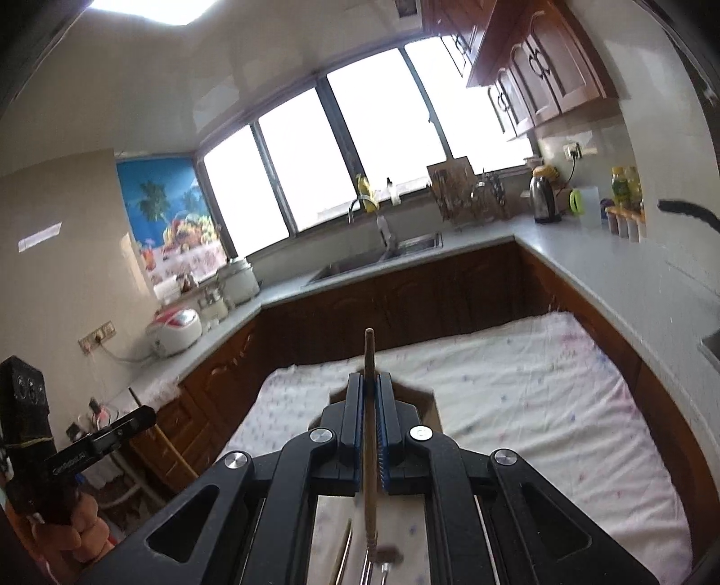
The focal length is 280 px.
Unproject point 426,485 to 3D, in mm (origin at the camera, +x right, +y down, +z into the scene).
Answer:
(16, 47, 62)

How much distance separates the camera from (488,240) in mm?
1153

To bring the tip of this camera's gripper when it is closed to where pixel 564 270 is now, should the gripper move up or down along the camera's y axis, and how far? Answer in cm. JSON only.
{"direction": "up", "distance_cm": 14.2}

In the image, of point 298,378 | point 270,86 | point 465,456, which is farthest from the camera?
point 270,86

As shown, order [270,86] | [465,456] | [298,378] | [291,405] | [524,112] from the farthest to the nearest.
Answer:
[270,86], [524,112], [298,378], [291,405], [465,456]

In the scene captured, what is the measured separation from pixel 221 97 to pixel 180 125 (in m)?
0.389

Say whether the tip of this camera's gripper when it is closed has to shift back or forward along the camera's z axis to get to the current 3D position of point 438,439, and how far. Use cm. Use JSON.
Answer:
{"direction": "back", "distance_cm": 5.7}

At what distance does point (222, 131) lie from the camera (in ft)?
6.041

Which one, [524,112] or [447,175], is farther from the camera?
[447,175]

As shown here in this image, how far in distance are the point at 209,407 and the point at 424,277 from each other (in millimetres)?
1187

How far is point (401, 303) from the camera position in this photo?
1.383 m

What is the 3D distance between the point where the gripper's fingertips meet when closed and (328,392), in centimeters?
51.6

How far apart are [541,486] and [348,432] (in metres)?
0.059

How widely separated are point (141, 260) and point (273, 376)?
1410mm

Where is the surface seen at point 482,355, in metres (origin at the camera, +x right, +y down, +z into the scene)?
(0.241, 0.096, 0.531)

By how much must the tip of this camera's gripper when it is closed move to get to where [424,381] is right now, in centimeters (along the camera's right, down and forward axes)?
(11.6, 11.0, 40.4)

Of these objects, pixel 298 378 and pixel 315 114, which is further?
pixel 315 114

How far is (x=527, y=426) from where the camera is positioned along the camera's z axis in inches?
13.21

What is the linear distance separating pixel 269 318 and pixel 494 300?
1.260 meters

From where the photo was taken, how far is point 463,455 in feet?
0.220

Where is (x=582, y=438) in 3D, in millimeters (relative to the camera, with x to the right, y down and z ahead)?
(299, 180, 261)

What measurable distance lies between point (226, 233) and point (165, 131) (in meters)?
1.133

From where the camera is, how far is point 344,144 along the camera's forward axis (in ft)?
5.799

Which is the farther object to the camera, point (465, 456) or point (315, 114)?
point (315, 114)

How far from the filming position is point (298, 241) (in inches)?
80.52

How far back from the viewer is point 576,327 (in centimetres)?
46.1

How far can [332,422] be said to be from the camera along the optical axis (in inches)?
3.44
